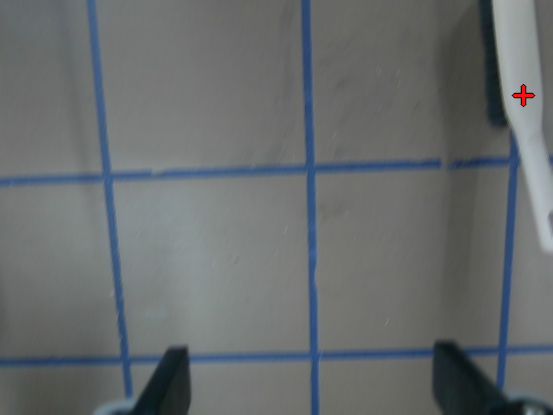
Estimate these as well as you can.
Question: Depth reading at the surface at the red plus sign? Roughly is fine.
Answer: Approximately 0.40 meters.

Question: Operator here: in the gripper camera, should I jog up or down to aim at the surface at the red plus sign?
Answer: Up.

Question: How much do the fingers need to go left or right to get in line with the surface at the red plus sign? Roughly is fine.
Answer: Right by 0.23 meters.

